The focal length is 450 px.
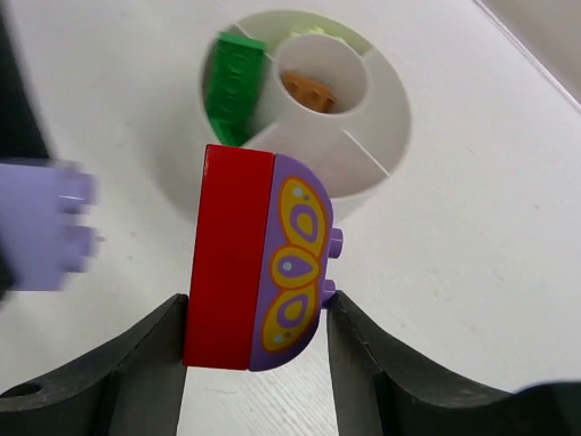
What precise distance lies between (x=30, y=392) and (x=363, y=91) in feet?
0.86

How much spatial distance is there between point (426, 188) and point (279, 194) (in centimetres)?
32.1

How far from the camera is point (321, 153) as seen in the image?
12.50 inches

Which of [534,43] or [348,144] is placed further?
[534,43]

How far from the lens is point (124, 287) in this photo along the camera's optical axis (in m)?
0.31

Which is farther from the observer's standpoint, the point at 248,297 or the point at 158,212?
the point at 158,212

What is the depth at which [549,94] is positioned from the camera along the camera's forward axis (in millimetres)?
521

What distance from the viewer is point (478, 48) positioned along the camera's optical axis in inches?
20.24

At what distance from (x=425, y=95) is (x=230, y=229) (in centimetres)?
39.2

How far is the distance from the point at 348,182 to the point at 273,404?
0.17 m

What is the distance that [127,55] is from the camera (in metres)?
0.39

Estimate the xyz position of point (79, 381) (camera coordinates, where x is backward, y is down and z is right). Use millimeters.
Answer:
(-76, 29, -37)

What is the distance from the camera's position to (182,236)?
1.115 feet

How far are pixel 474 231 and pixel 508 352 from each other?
11.0cm

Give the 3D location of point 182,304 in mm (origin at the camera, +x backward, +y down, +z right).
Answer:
(-131, 25, -32)

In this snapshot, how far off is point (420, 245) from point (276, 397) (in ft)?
0.59

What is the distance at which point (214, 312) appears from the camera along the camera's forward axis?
4.98 inches

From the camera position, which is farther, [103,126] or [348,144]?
[103,126]

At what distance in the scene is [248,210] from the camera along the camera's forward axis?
0.13 metres

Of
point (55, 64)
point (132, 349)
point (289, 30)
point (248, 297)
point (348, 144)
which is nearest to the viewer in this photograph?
point (132, 349)

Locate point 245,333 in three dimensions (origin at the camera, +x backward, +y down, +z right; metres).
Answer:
(-0.128, 0.033, -0.013)

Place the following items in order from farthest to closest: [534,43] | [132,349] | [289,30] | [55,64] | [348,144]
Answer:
[534,43] → [55,64] → [289,30] → [348,144] → [132,349]

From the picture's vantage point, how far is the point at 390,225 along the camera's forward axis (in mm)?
396
